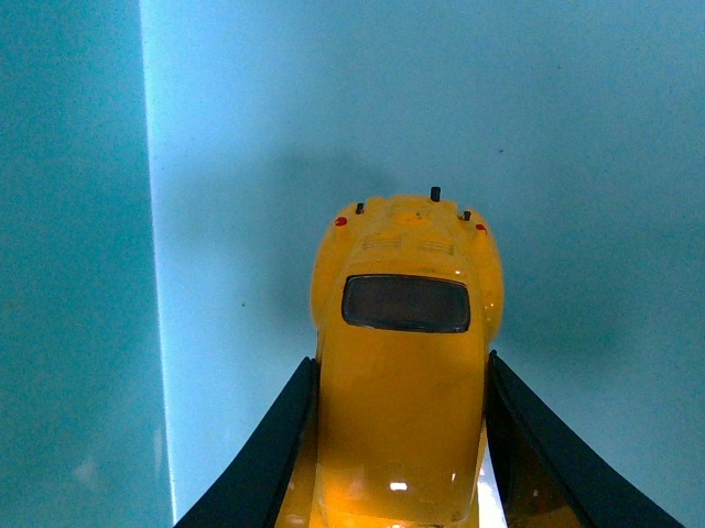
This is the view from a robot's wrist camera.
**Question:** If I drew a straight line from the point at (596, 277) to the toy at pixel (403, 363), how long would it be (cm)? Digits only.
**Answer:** 7.7

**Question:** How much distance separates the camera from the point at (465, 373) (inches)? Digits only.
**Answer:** 3.3

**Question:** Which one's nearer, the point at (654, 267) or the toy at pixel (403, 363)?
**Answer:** toy at pixel (403, 363)

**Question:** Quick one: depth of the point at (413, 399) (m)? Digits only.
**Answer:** 0.081

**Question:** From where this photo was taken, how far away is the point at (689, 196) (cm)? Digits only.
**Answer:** 12.2

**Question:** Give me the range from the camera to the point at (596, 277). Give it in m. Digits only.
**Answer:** 0.126

